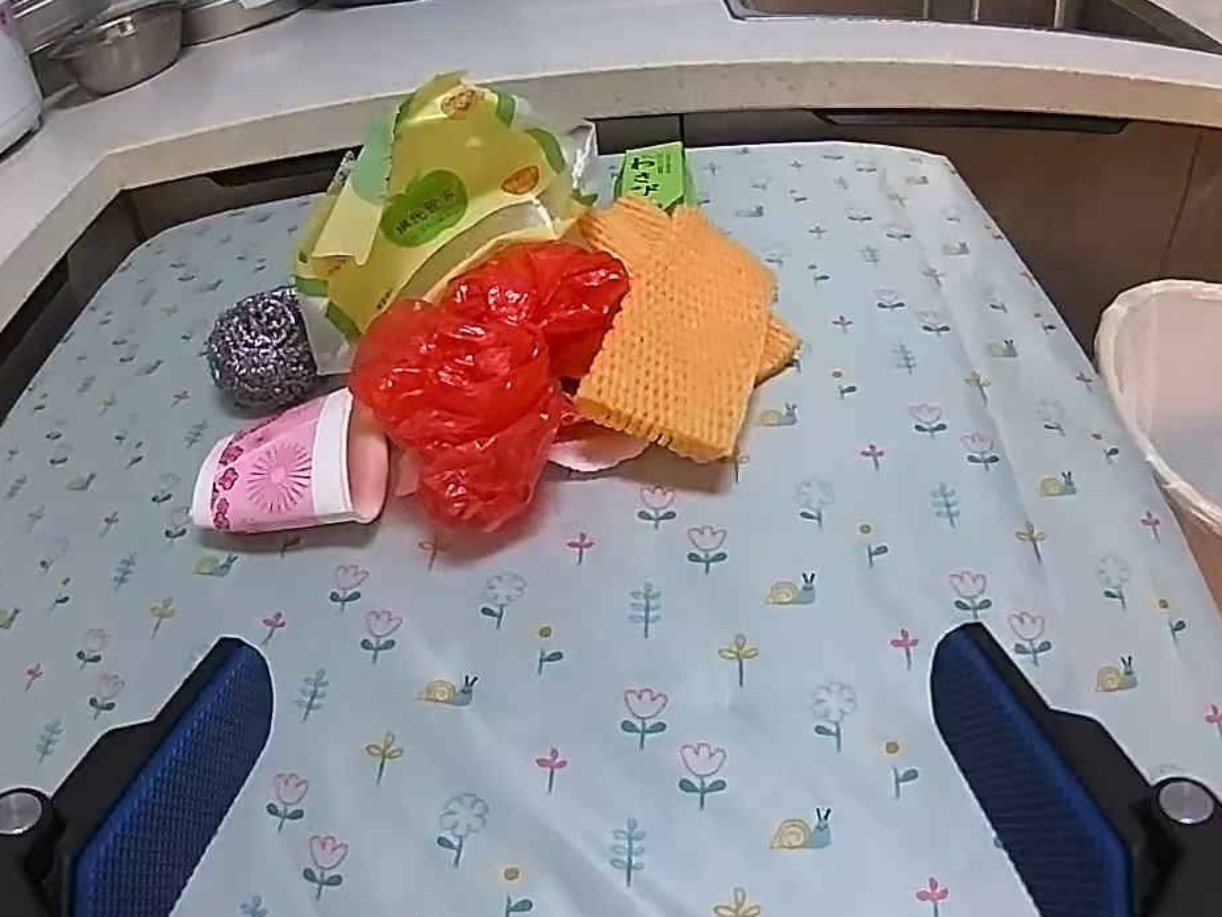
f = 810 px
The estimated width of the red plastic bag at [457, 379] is 9.0 cm.
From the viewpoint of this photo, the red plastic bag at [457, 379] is 30.7 cm away.
